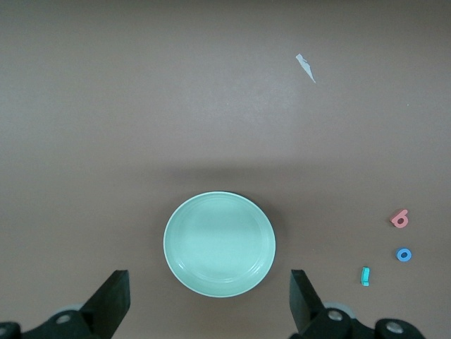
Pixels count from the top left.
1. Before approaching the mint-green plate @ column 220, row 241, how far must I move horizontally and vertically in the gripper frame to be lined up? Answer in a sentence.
It's 0.2 inches to the left and 3.7 inches down in the gripper's frame.
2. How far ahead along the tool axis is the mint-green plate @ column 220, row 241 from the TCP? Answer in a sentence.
Ignoring sideways offset, the mint-green plate @ column 220, row 241 is ahead of the fingertips along the gripper's pointing direction by 13.0 inches.
